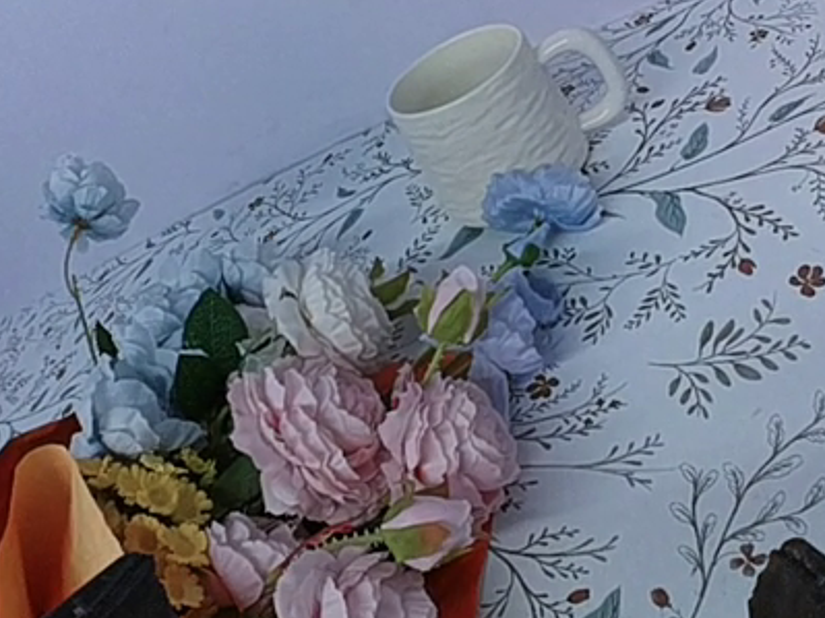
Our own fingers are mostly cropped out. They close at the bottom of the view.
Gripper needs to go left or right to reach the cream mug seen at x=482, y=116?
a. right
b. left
a
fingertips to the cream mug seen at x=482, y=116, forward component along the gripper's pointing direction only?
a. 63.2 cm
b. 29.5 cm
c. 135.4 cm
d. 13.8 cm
b
